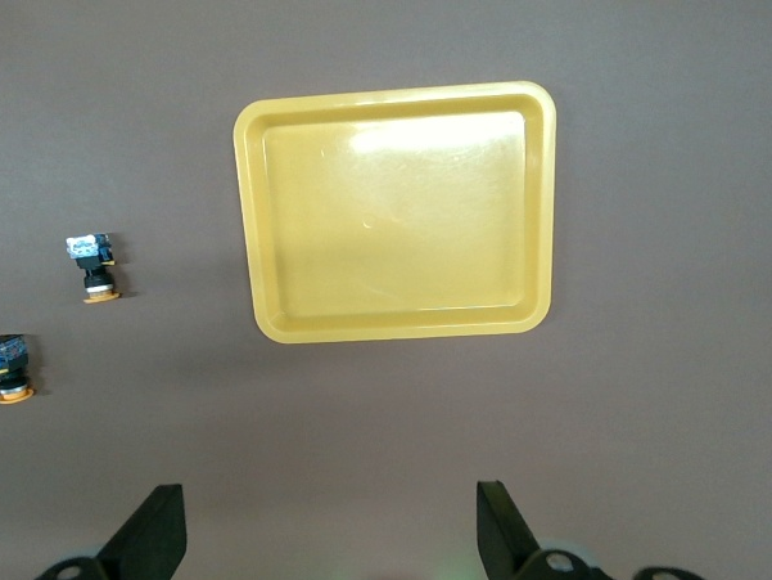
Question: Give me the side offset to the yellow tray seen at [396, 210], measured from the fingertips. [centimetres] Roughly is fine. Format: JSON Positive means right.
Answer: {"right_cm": 5}

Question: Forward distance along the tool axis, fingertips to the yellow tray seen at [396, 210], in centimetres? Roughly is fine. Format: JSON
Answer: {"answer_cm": 41}

